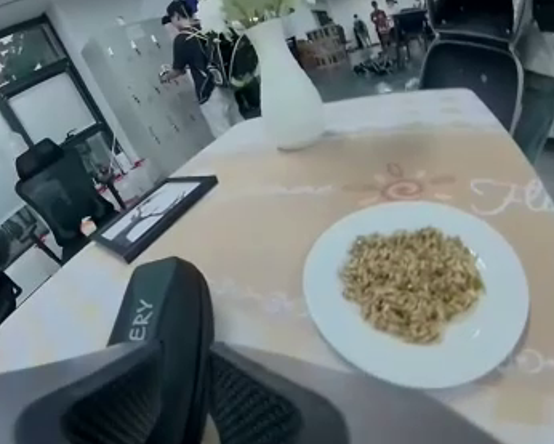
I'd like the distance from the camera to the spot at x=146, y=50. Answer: Approximately 1.899 m.
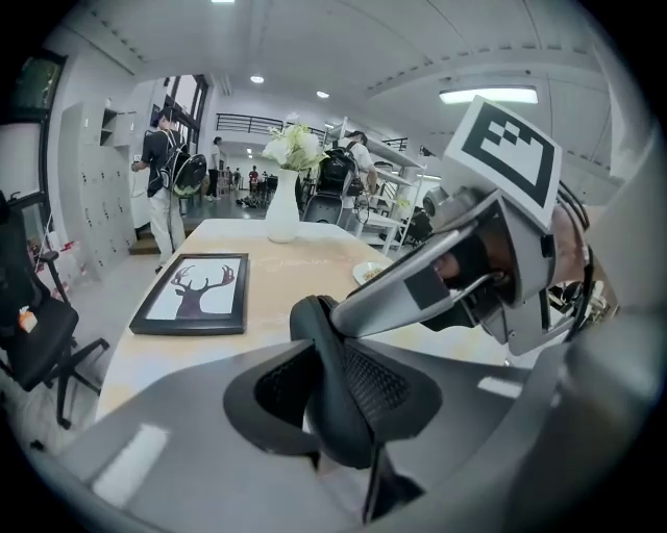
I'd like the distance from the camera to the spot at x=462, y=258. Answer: Approximately 0.069 m.
